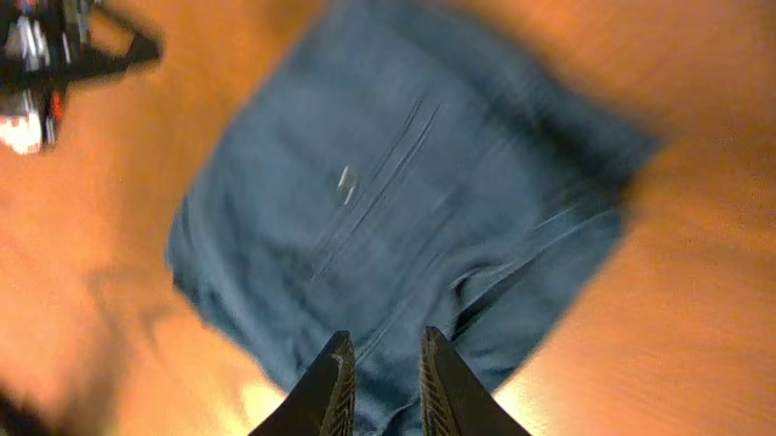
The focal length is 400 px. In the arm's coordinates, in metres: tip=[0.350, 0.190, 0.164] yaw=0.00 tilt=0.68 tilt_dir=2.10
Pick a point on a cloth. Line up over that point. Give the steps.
Cloth: pixel (400, 207)
Going straight down, the gripper lands at: (485, 307)
Gap right in the picture: about -0.050 m
Gap up in the picture: about 0.063 m
Picture right, in the arm's axes = (cos(yaw), sin(yaw)) = (cos(0.00), sin(0.00)) = (1.000, 0.000)
Picture up, in the arm's axes = (-sin(yaw), cos(yaw)) = (0.000, 1.000)
Move = gap right * picture right + gap up * picture up = -0.050 * (1.000, 0.000) + 0.063 * (0.000, 1.000) = (-0.050, 0.063) m
New position = tip + move = (0.350, 0.190) + (-0.050, 0.063) = (0.300, 0.253) m
Distance to move = sqrt((-0.050)^2 + 0.063^2) = 0.080 m
Lined up already (within 0.02 m)? 0.080 >= 0.02, so no
